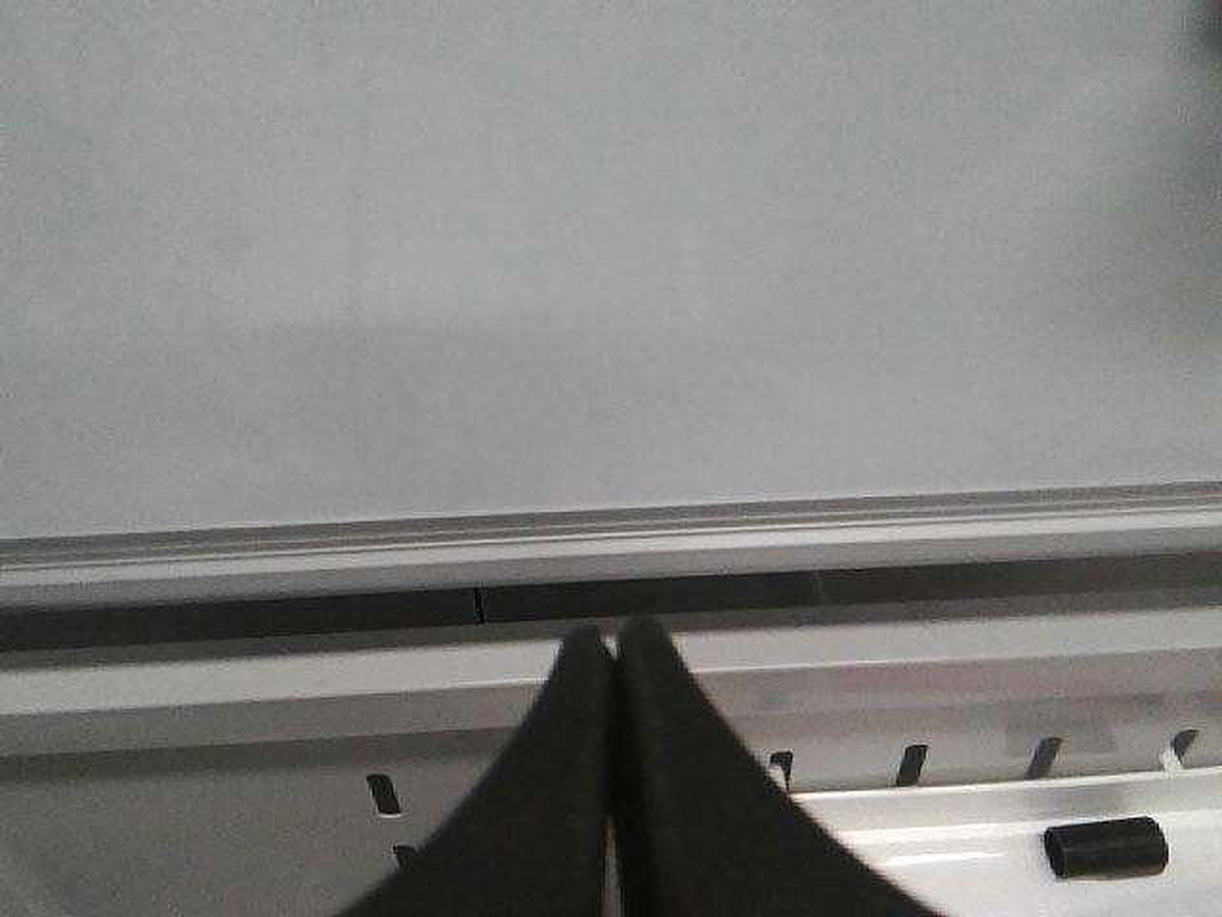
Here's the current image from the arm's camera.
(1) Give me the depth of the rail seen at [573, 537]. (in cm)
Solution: 23.4 centimetres
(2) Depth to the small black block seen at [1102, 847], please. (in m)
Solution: 0.260 metres
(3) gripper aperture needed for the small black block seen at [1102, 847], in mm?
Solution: 16 millimetres
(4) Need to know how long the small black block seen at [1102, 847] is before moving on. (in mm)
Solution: 33 millimetres
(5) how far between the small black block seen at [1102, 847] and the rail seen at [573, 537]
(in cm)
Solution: 17.1 centimetres
